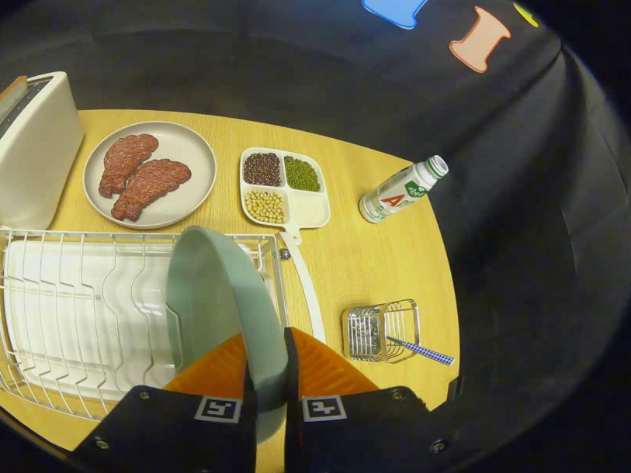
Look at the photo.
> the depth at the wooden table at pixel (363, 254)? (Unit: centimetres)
Maybe 47.1 centimetres.
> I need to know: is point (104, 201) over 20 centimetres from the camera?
Yes.
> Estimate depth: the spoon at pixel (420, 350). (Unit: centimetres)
About 30.0 centimetres from the camera.
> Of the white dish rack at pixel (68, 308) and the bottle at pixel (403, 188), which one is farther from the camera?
The bottle, by depth.
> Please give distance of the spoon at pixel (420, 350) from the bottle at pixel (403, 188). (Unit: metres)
0.293 metres or so.
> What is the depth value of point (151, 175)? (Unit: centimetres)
It's about 29.9 centimetres away.
